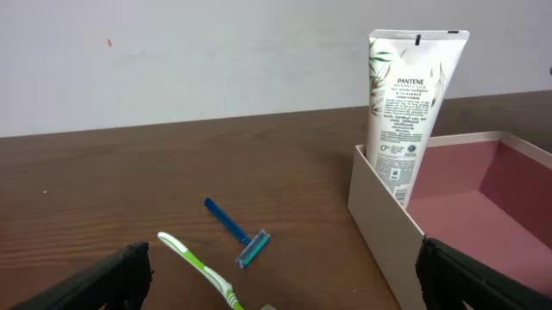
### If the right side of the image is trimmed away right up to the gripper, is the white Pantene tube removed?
Yes.

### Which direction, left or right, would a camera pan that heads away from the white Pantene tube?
Left.

